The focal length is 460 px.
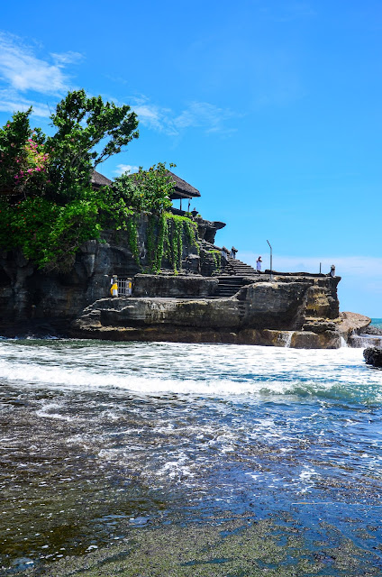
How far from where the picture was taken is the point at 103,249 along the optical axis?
25.0 m

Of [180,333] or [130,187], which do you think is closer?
[180,333]

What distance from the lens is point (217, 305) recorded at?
22.7 metres

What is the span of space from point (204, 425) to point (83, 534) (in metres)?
3.64

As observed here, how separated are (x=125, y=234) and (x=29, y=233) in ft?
17.7

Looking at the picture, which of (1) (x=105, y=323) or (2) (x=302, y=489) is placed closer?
(2) (x=302, y=489)

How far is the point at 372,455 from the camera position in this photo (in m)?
5.55

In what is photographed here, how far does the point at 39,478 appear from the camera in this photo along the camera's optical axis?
178 inches

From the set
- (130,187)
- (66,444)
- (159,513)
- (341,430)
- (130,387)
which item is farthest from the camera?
(130,187)

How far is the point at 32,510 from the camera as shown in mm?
3736

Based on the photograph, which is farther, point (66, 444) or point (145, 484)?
point (66, 444)

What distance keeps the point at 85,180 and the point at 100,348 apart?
11.0m

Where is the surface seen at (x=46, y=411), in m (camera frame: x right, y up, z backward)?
(-2.35, -2.00, -7.43)

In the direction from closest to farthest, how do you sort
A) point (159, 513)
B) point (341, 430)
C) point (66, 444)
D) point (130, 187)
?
point (159, 513) → point (66, 444) → point (341, 430) → point (130, 187)

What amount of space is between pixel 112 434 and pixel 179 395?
3.36 m

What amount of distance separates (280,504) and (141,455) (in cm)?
188

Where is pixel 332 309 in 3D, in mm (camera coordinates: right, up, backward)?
(8752, -1306, -28219)

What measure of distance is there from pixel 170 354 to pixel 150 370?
4278mm

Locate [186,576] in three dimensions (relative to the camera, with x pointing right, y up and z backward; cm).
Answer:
(-3, -178, -282)

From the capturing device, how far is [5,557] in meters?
2.99

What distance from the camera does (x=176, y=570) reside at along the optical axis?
9.49 ft

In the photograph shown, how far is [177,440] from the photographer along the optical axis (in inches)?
236

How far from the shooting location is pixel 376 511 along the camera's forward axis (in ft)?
12.9
